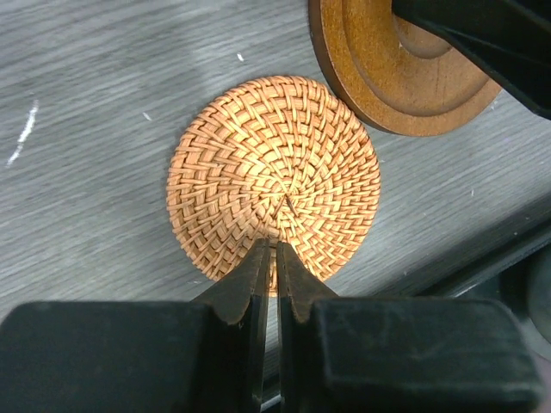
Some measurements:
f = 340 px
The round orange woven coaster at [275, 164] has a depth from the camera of 14.2 cm.
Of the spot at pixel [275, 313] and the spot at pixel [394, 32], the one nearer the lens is the spot at pixel [394, 32].
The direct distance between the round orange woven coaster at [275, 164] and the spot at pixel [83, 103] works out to 7.5 cm.
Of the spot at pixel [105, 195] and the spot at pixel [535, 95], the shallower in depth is the spot at pixel [535, 95].
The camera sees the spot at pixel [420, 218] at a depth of 18.4 cm.
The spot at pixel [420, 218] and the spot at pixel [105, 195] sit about 15.5 cm from each other.
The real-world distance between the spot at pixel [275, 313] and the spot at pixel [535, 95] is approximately 13.8 cm.
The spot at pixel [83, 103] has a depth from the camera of 12.0 cm.
